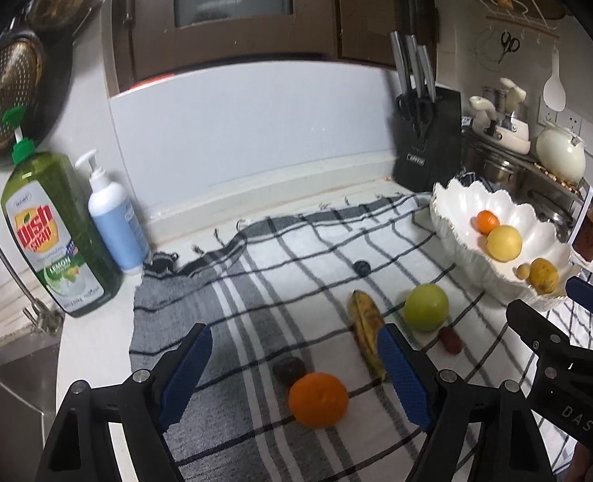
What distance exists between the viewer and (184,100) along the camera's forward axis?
28.2cm

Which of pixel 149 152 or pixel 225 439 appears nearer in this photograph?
pixel 225 439

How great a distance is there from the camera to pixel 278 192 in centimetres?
42.4

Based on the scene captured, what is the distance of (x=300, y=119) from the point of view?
0.38 metres

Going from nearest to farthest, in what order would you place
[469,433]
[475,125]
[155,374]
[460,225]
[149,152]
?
[155,374] < [469,433] < [149,152] < [460,225] < [475,125]

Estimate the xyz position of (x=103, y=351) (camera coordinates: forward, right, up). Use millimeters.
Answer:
(205, -231, -126)

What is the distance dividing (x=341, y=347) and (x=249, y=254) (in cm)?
17.7

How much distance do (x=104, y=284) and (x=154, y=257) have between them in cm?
8.4

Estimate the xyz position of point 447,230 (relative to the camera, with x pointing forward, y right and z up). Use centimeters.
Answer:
(25.9, 18.2, 1.5)

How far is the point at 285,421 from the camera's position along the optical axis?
0.16 metres

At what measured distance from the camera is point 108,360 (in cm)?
19.7

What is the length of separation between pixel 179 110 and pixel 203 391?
34.8 centimetres

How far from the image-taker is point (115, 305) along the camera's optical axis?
0.860ft

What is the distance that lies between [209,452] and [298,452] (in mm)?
73

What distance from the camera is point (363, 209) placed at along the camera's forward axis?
0.40 meters

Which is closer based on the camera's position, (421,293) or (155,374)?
(155,374)

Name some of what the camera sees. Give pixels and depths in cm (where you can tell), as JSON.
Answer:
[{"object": "spotted banana", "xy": [367, 332], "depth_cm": 20.3}, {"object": "white pump bottle", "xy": [115, 219], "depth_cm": 25.1}, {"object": "black knife block", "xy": [426, 148], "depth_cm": 41.4}, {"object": "dark fruit", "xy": [289, 368], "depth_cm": 18.2}, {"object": "green dish soap bottle", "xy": [51, 232]}, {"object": "checked cloth", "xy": [257, 300], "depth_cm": 26.7}]

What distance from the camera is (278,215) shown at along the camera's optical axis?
404 mm
